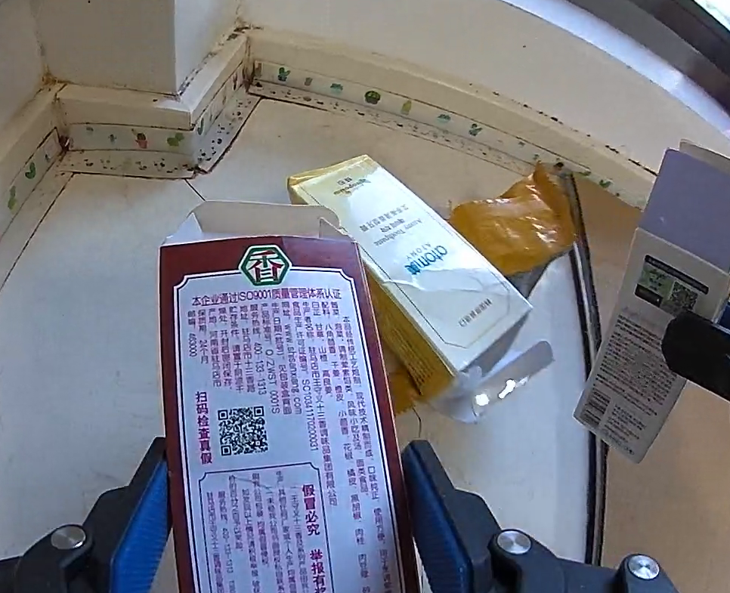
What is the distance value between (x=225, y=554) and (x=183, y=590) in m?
0.014

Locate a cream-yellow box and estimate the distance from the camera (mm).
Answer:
[424, 290], 193 mm

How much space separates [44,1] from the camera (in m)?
0.167

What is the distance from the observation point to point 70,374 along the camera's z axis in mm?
172

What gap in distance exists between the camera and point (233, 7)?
10.18 inches

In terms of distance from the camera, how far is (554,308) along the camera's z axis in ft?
0.889

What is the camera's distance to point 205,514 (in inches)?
3.63

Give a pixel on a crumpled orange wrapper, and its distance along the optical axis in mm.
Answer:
(511,222), 230 mm

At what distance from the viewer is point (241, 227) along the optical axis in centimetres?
13.1

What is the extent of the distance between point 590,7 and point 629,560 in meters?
0.437

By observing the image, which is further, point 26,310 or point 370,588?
point 26,310

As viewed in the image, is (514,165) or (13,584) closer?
(13,584)

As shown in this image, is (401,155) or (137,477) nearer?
(137,477)

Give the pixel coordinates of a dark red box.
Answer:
[280, 426]

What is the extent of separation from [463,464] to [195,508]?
0.465ft

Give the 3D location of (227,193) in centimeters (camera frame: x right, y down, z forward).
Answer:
(-7.6, -5.9, 24.9)

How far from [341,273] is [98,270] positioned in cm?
14.4

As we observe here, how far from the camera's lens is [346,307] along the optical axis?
0.124 meters

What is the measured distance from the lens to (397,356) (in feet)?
0.667

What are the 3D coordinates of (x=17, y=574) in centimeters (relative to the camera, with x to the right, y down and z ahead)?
(-5.7, 4.7, 5.2)
